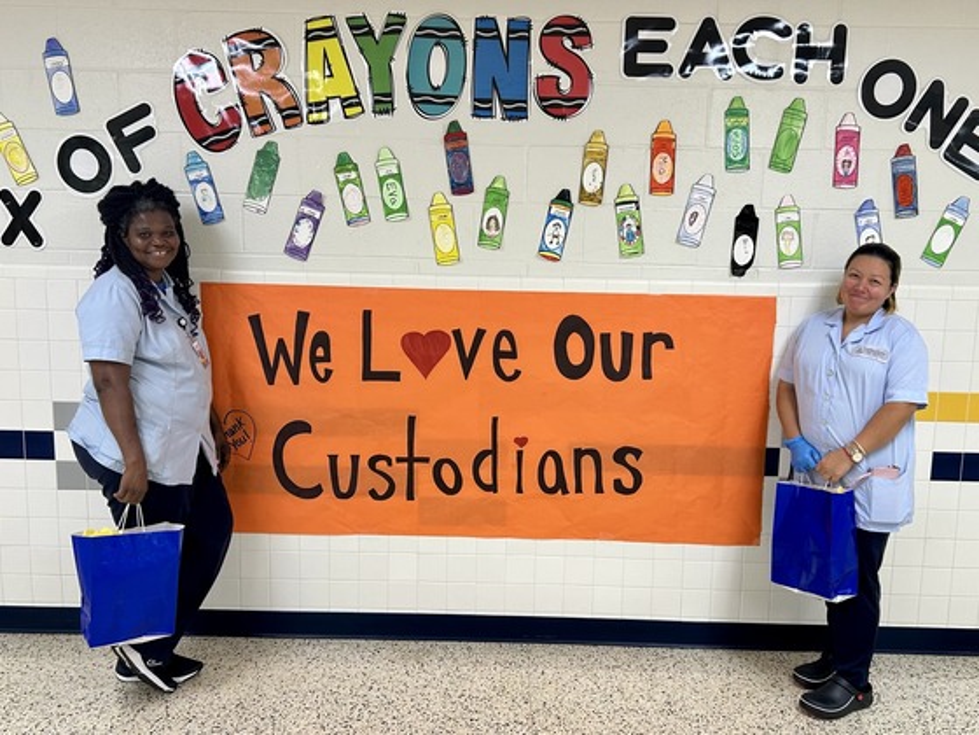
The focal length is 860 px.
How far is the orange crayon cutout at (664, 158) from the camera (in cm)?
281.2
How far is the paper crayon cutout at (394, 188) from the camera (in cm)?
283.2
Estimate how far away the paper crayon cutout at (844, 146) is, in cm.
280.5
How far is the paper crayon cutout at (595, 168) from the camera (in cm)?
281.8
